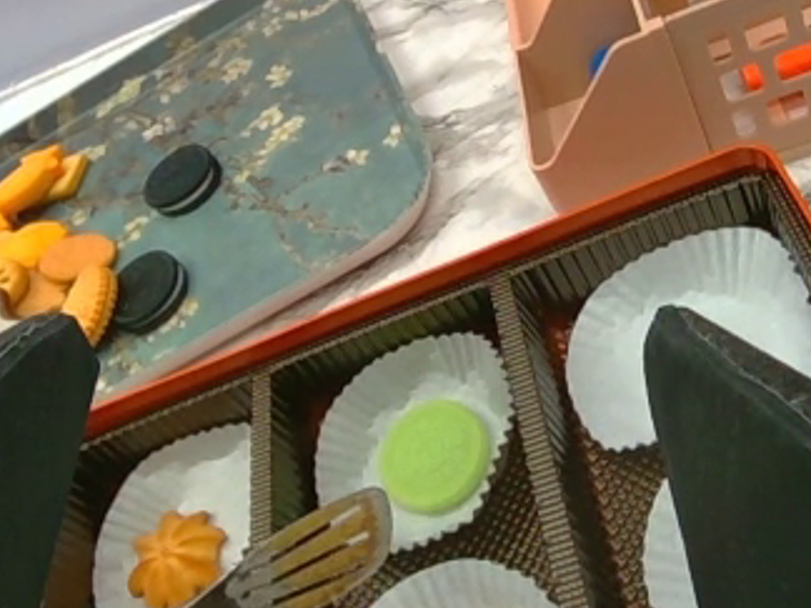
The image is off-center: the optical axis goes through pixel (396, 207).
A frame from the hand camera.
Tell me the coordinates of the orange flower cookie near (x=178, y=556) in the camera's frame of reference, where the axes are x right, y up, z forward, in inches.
-3.4, -5.5, 15.3
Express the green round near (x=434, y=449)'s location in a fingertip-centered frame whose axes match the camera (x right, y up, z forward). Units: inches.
0.8, -2.8, 8.8
